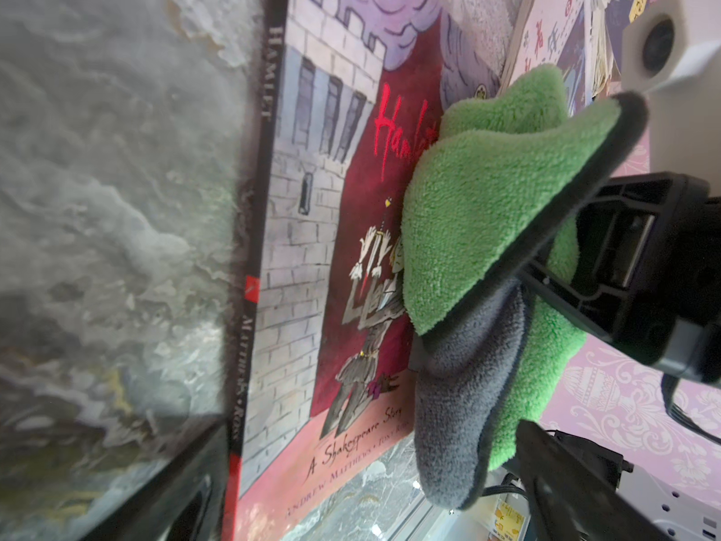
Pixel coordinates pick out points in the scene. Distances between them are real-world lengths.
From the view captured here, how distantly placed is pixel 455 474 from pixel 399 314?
0.073 metres

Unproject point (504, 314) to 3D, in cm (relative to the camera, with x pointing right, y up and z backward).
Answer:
(6.5, -1.8, -13.4)

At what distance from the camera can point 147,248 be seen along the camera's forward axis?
0.071 m

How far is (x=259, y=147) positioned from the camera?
84 millimetres

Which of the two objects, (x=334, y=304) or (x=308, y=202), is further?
(x=334, y=304)

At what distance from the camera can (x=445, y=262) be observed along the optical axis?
116 millimetres

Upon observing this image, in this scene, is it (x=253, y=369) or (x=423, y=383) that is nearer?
(x=253, y=369)

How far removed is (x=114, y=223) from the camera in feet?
0.216

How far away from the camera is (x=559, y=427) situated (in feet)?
2.160

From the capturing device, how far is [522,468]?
91 mm

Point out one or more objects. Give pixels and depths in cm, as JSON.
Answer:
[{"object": "title", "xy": [400, 132], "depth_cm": 12.4}]

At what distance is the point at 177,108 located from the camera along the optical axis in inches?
2.69

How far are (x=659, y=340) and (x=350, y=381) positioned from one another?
0.125m

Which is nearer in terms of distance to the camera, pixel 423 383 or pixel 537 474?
pixel 537 474

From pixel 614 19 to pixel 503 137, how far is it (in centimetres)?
37.8

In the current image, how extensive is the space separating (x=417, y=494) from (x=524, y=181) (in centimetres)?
26.8

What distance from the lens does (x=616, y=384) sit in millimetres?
590

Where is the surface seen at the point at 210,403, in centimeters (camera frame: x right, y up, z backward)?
(-4.5, -3.7, -9.3)
